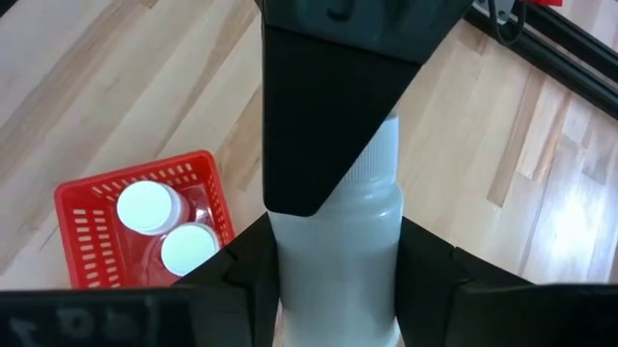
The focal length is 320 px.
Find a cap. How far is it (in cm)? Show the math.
Position in the image: (189, 247)
Endpoints: (163, 263), (211, 230)
Size in pixels = sqrt((211 - 163)^2 + (263 - 230)^2) = 58 px
Real size: about 3.8 cm
Distance from the camera = focal length * real size / size in pixels = 320 * 3.8 / 58 = 21.0 cm
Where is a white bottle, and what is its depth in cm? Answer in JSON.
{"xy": [338, 244], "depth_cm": 7.5}
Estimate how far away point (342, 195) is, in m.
0.073
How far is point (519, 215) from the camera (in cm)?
36.4
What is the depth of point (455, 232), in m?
0.344
